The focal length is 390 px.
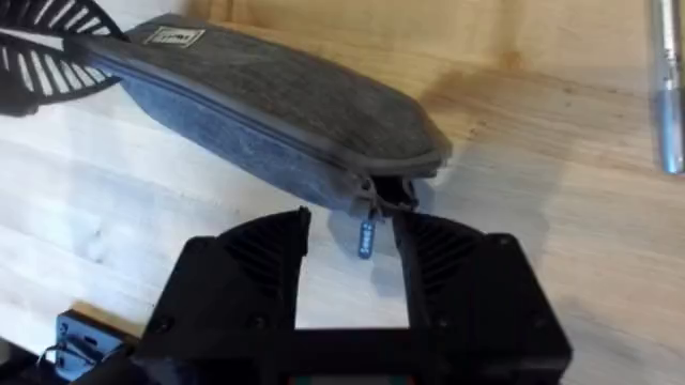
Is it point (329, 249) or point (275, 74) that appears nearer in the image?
point (275, 74)

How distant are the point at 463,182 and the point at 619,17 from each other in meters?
0.12

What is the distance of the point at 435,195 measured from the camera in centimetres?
26.3

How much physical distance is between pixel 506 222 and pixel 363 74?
0.14 m

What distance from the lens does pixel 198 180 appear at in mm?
319

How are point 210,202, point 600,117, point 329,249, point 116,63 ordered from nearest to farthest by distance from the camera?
point 116,63
point 600,117
point 329,249
point 210,202

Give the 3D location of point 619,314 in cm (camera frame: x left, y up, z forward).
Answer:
(-16.7, -7.9, 24.0)

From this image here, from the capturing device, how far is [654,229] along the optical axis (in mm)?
228

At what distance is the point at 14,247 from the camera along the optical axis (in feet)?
1.30

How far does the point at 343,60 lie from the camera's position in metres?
0.27

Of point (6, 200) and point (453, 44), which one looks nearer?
point (453, 44)

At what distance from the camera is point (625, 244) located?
9.19 inches

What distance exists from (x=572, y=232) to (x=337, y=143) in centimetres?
15.7

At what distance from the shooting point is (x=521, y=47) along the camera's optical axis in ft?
0.77

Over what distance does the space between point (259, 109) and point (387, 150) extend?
0.07m

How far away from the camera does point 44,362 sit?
1.313ft

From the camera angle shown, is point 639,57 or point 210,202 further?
point 210,202

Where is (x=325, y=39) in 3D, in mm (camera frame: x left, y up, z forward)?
(14, 102, 269)

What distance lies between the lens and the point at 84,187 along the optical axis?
0.36m

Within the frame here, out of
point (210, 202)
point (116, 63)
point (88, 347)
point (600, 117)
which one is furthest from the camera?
point (88, 347)

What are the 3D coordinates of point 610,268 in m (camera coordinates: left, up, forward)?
(-0.160, -0.050, 0.238)

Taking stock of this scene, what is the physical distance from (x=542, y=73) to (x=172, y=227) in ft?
0.99

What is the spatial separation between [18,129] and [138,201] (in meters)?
0.15
